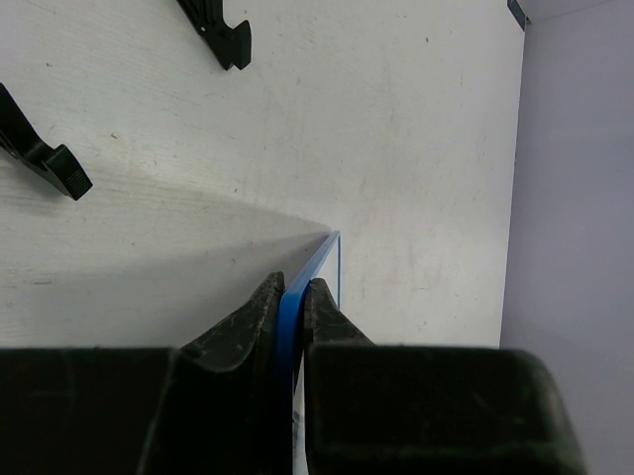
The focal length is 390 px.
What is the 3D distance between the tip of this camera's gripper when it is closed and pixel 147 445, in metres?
0.116

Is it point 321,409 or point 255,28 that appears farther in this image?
point 255,28

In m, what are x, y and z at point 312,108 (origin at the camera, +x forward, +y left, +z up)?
(0.358, -0.003, 0.123)

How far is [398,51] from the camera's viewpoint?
1.486 feet

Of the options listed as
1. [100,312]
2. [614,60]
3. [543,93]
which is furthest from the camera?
[543,93]

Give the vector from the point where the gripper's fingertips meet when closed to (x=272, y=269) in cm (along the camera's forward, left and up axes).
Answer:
(18.7, 2.6, -0.8)

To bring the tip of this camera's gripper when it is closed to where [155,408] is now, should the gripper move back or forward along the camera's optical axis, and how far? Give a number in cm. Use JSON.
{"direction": "back", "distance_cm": 11.4}

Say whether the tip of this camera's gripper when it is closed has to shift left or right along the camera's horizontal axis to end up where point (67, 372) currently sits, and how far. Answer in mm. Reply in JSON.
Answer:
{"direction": "left", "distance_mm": 16}

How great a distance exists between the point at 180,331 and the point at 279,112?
0.636 ft

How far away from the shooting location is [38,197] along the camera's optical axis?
0.692ft

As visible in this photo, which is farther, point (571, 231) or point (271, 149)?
point (571, 231)

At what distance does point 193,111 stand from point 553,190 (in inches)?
29.86

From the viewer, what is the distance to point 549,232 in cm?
77.6

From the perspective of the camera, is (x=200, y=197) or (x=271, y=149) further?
(x=271, y=149)

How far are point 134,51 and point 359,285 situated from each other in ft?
0.984

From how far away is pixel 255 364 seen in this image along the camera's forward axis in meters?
0.072

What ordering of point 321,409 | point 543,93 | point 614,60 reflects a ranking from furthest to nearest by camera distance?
point 543,93 > point 614,60 > point 321,409

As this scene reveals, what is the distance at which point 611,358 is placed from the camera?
70.1 cm

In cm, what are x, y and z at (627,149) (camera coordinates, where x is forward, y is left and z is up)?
(69.7, -57.7, 16.6)

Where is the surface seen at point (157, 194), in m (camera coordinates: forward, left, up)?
(0.259, 0.102, 0.031)

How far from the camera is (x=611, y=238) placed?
70.7 cm

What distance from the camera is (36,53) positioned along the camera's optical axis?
0.206m

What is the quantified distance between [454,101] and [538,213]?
1.216 feet

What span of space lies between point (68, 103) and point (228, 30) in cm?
11.3

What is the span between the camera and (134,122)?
0.805 ft

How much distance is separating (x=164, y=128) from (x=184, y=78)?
39mm

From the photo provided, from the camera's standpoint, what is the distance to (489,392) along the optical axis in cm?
3.2
